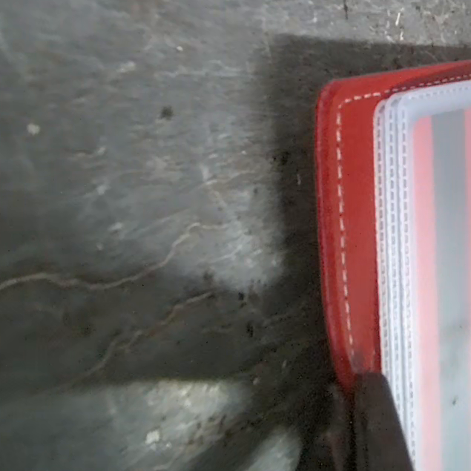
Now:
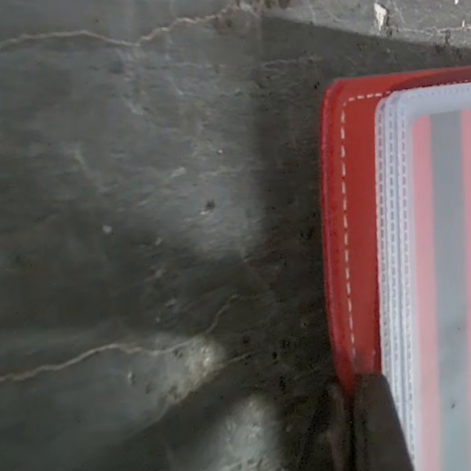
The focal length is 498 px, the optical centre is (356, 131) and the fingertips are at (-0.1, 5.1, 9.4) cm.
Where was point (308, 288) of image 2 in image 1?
[282, 221]
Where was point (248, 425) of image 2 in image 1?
[209, 376]
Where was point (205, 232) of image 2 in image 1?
[159, 144]
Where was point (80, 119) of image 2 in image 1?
out of view
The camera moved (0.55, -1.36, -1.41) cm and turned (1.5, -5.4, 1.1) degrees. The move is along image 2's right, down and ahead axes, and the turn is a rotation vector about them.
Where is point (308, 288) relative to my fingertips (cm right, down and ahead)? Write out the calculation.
Match in image 1: (282, 221)
Lens distortion: small, but non-square pixels can throw off triangulation
Estimated depth ~ 11.0 cm
Right of the camera ~ -1.0 cm
Down from the camera ~ 3.2 cm
Offset = (right, down, depth) - fingertips = (-1.0, 3.2, 11.0) - (-0.1, 5.1, 9.4) = (-0.9, -1.9, 1.6) cm
Between the fingers? no
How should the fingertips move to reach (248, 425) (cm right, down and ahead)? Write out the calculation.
Match in image 1: (209, 376)
Lens distortion: small, but non-square pixels can throw off triangulation
Estimated depth ~ 10.2 cm
Right of the camera ~ -2.2 cm
Down from the camera ~ 5.6 cm
Offset = (right, down, depth) - fingertips = (-2.2, 5.6, 10.2) - (-0.1, 5.1, 9.4) = (-2.1, 0.5, 0.8) cm
Between the fingers? maybe
